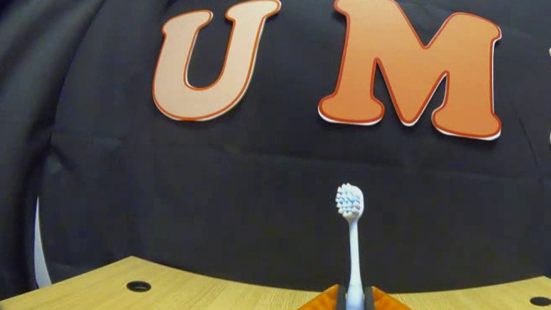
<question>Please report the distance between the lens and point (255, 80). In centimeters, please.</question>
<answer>approx. 54.0 centimeters</answer>
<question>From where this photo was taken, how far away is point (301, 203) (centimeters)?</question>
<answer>approx. 52.5 centimeters</answer>
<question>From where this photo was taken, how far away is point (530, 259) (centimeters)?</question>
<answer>approx. 38.9 centimeters</answer>
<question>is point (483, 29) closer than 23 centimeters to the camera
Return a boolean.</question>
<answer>false</answer>
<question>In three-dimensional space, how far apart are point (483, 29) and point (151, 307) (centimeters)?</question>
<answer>approx. 94.7 centimeters</answer>
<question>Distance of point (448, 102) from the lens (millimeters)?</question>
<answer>approx. 435 millimeters</answer>
